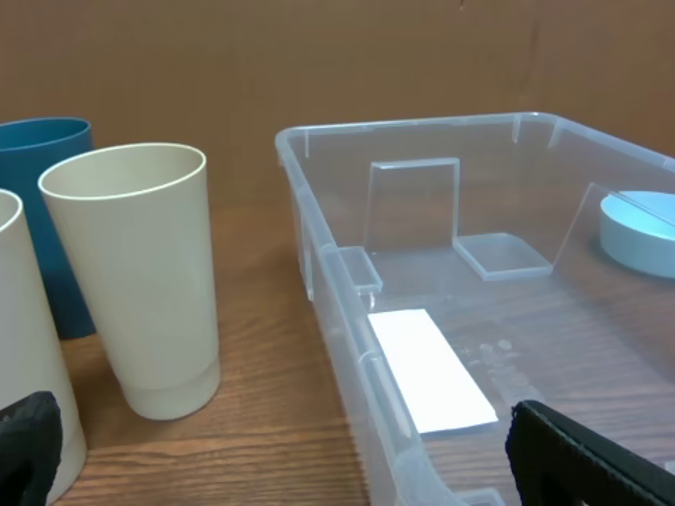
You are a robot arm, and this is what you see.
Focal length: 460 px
the bowl located at (x=660, y=248) forward distance from tips along the gripper's axis (m) = 0.247
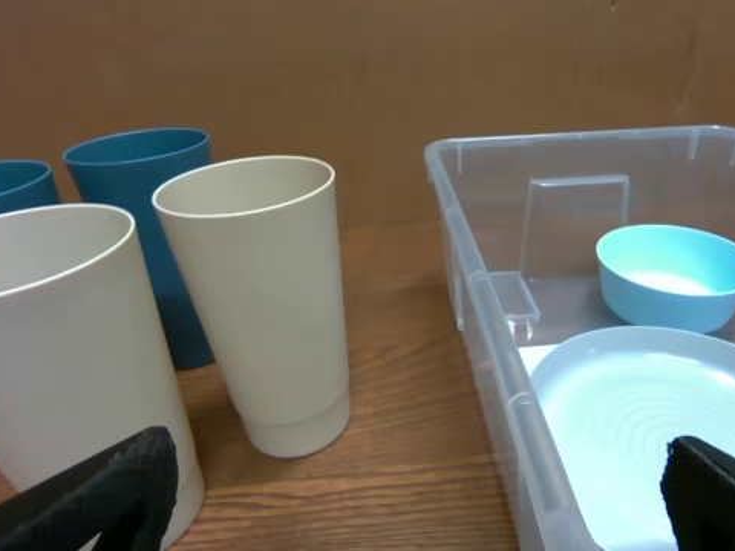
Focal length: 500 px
the pale blue bowl located at (x=679, y=276) forward distance from tips along the gripper's axis (m) = 0.323
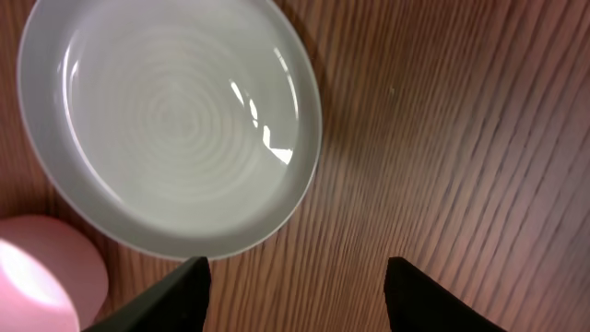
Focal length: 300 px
the white round dish located at (x=169, y=96) forward distance from tips along the gripper's axis (m) = 0.116
